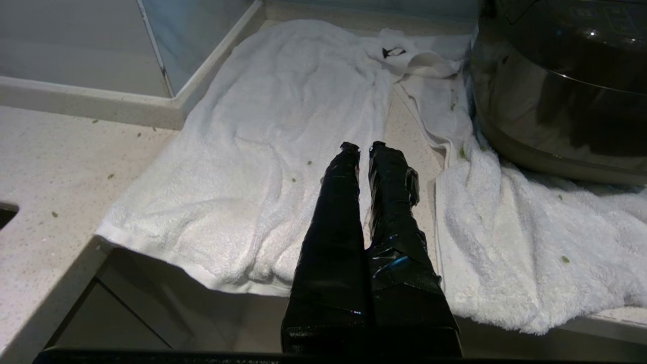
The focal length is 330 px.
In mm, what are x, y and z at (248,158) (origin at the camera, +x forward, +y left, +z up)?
(430, 97, 38)

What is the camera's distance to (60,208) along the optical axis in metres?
0.37

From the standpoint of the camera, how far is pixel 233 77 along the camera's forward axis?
546 mm

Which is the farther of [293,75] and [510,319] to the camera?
[293,75]

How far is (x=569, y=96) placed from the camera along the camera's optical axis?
1.041 feet

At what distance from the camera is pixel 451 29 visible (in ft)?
2.21

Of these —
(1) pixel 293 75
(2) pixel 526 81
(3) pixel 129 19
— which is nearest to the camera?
(2) pixel 526 81

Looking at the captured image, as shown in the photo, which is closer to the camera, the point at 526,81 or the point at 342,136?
the point at 526,81

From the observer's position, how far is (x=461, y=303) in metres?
0.32

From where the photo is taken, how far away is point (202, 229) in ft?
1.17

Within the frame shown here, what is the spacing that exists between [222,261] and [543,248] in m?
0.34

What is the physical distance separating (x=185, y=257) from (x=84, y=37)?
0.30 meters

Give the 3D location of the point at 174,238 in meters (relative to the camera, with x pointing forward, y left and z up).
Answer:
(0.349, 0.156, -0.053)

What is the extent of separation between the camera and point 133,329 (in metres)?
0.48

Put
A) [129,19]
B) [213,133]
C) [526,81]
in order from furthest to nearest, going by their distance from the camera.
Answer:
[213,133], [129,19], [526,81]

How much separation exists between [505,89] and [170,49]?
413 millimetres

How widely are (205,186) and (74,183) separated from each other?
0.530ft

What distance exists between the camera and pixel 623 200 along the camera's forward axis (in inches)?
15.54

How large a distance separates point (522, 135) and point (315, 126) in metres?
0.26

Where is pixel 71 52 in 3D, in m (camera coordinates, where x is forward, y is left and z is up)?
(0.422, 0.322, 0.174)

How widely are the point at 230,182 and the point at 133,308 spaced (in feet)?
0.81

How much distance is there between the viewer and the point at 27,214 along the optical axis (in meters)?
0.37

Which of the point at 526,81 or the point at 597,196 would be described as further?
the point at 597,196
